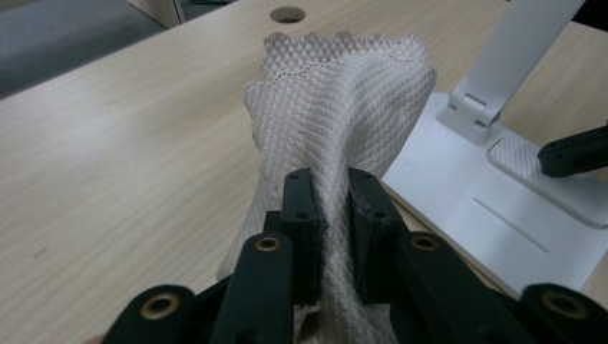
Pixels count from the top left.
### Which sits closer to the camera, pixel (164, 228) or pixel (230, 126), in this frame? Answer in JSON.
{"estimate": "pixel (164, 228)"}

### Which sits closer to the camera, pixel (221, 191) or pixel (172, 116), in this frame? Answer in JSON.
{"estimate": "pixel (221, 191)"}

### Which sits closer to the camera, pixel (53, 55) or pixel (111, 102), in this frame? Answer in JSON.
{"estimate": "pixel (111, 102)"}

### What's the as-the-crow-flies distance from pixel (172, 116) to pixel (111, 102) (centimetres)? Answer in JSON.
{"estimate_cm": 7.1}

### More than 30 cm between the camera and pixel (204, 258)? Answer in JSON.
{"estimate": false}

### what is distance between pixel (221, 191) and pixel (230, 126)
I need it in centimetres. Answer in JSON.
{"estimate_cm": 7.3}

